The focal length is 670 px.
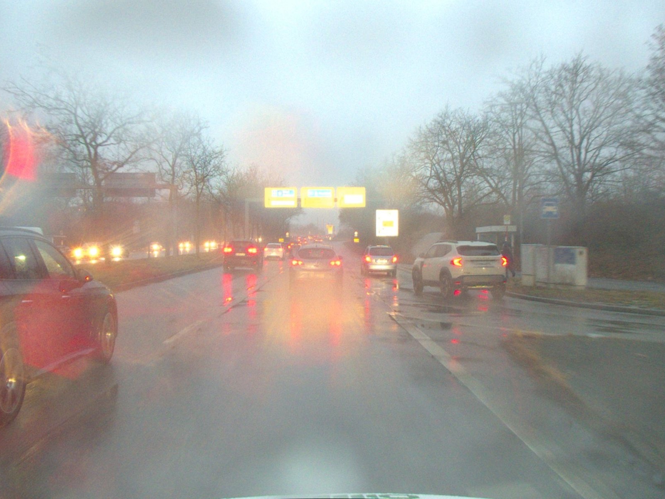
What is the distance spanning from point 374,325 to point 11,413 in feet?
222

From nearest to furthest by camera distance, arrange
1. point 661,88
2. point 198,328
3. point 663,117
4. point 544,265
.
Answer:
point 198,328 < point 544,265 < point 663,117 < point 661,88

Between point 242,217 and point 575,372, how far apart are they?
65.7 metres

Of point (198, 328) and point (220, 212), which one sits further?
point (220, 212)

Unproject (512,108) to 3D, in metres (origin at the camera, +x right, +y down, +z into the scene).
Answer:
(9.71, -7.25, 36.21)

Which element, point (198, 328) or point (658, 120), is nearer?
point (198, 328)

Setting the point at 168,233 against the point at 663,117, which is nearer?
the point at 663,117

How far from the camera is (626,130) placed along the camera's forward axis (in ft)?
84.5

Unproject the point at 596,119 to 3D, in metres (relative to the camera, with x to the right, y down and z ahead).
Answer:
(14.98, -7.06, 38.13)

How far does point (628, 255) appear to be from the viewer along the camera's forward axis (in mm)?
27674

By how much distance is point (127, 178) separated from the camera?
5825cm

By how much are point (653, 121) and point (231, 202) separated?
52.4 metres

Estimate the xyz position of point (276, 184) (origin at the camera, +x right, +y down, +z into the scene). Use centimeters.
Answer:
(-610, -674, 7259)

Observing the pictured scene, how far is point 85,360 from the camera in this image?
734cm

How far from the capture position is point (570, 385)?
716 centimetres

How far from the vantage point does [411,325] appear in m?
72.6

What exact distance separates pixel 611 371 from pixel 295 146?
215ft

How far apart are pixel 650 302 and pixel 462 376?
33.4ft

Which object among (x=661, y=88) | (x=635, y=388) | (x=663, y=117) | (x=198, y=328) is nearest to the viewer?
(x=635, y=388)

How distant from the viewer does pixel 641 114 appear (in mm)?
25477

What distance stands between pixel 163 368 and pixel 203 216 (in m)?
64.6

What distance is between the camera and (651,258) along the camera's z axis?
25.5m

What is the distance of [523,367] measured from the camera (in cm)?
859
